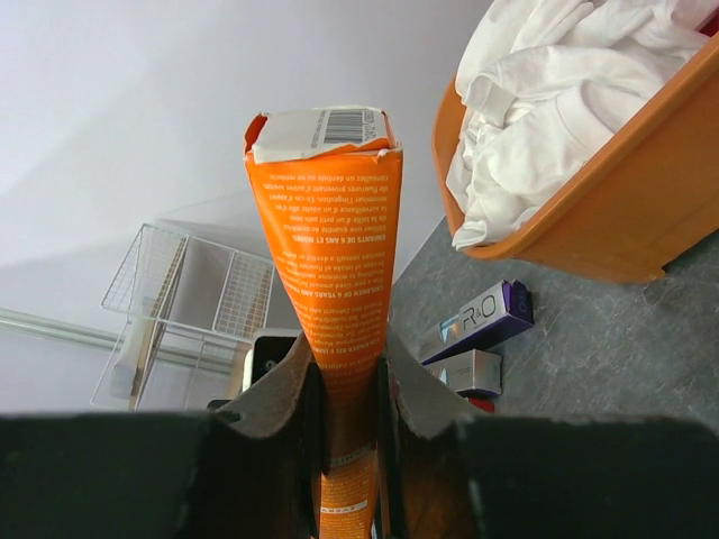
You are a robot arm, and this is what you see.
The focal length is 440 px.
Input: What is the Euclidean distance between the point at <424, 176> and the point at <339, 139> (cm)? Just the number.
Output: 66.7
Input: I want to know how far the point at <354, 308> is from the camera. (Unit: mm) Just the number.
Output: 98
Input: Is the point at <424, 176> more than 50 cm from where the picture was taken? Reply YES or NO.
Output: YES.
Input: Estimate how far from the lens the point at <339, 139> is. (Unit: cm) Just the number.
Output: 8.4
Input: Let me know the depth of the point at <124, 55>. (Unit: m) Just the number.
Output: 0.585
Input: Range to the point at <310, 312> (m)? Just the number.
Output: 0.099
